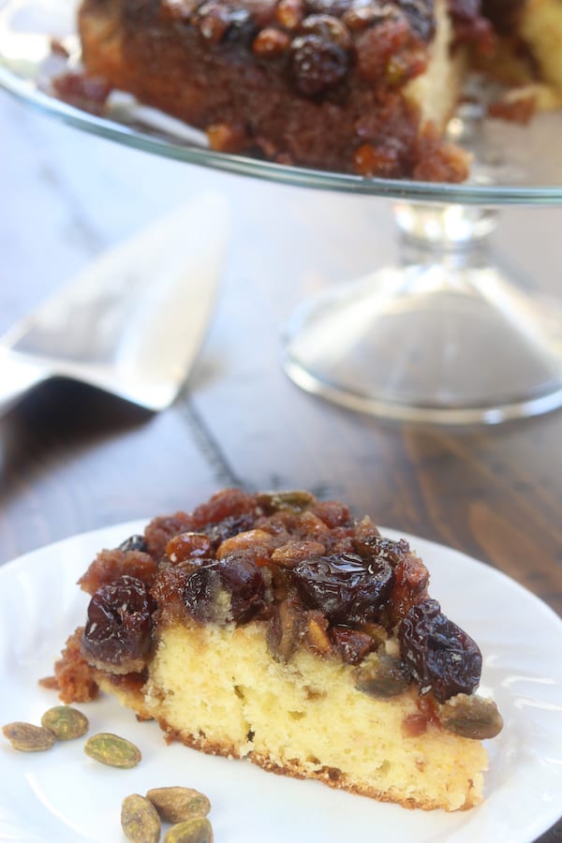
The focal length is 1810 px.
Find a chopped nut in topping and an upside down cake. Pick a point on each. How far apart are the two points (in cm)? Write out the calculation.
Chopped nut in topping: pixel (470, 717), depth ≈ 40.2 cm
Upside down cake: pixel (288, 650), depth ≈ 41.3 cm
Offset in the image plane ≈ 4.3 cm
Depth offset = 41.3 - 40.2 = 1.1 cm
Total distance = sqrt(offset in the image plane^2 + depth offset^2) = sqrt(4.3^2 + 1.1^2) = 4.4 cm
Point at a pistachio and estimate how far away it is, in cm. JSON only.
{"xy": [179, 803], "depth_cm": 40.1}
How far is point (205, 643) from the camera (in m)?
0.424
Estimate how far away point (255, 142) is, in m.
0.544
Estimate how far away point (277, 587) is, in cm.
42.2
